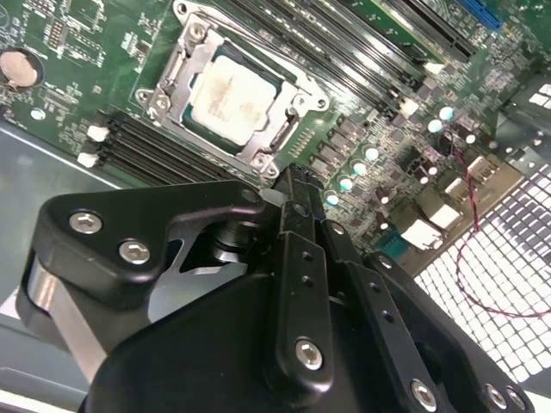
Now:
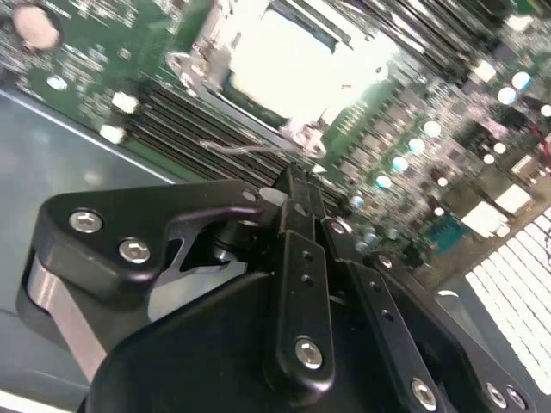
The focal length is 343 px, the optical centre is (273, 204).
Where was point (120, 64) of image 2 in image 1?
[94, 99]
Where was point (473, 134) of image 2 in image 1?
[410, 158]
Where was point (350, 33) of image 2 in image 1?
[295, 73]
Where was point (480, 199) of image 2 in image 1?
[418, 216]
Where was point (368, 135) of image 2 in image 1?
[317, 159]
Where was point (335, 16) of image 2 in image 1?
[280, 59]
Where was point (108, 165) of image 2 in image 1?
[84, 185]
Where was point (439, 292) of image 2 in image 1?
hidden
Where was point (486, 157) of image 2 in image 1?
[422, 178]
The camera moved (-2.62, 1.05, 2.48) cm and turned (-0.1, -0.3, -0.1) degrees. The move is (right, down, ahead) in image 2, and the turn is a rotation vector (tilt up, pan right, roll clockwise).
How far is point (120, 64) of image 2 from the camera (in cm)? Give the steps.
In image 1: (94, 99)
Lens distortion: small
Corrected for the turn = (94, 99) rotated by (0.1, 0.3, 0.1) degrees = (96, 98)
Parallax in y = 98 − 64 = 34 px
Pixels from centre = 98 − 204 = -106 px
Depth = (focal length × move down − pixels from centre × move ahead) ÷ parallax = (343 × 1.05 − (-106) × 2.48) ÷ 34 = (360.15 − (-262.88)) ÷ 34 = 623.03 ÷ 34 = 18.3 cm
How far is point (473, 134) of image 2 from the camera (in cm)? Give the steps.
In image 1: (410, 158)
Lens distortion: small
Corrected for the turn = (410, 158) rotated by (0.1, 0.3, 0.1) degrees = (412, 158)
Parallax in x = 412 − 473 = -61 px
Pixels from centre = 412 − 273 = 139 px
Depth = (focal length × move right − pixels from centre × move ahead) ÷ parallax = (343 × (-2.62) − 139 × 2.48) ÷ (-61) = (-898.66 − 344.72) ÷ (-61) = -1243.38 ÷ (-61) = 20.4 cm
